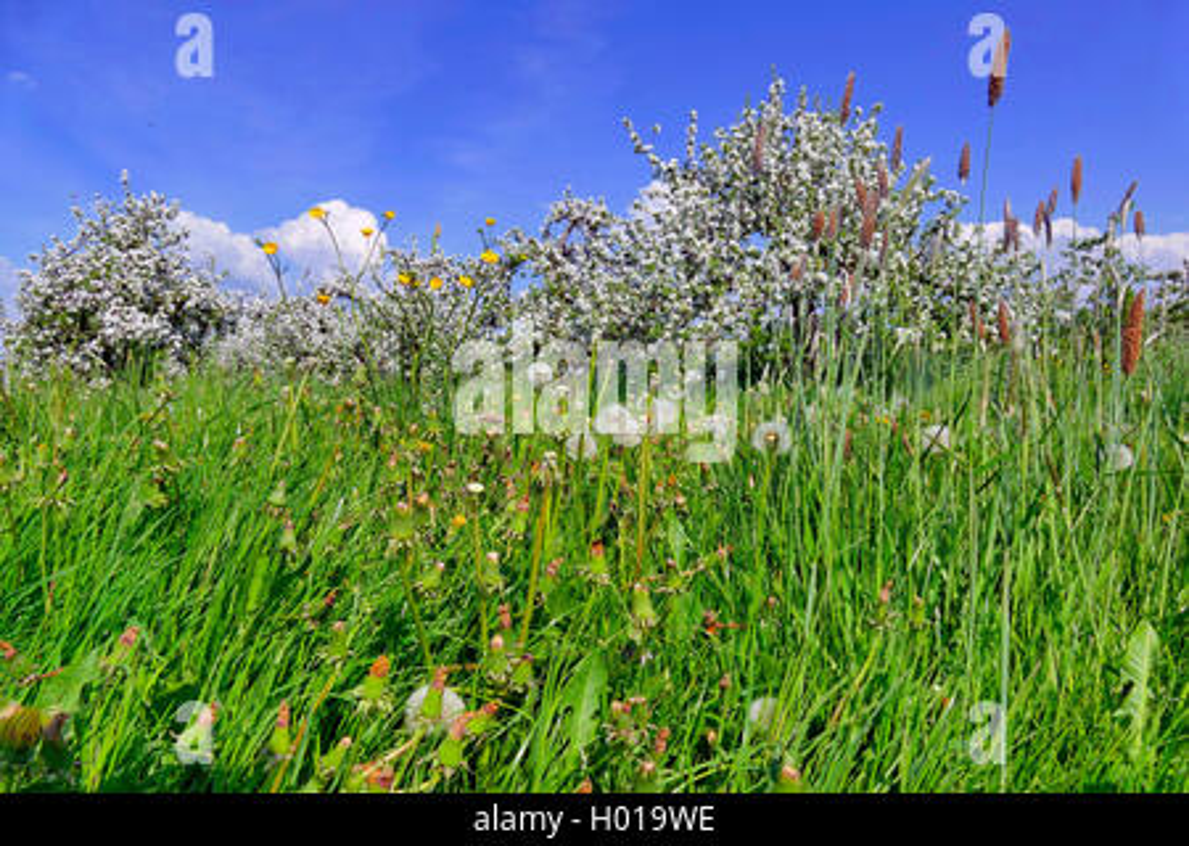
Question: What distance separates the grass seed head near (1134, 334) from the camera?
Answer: 71.7 centimetres

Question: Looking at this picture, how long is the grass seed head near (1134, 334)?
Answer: 6.2 centimetres

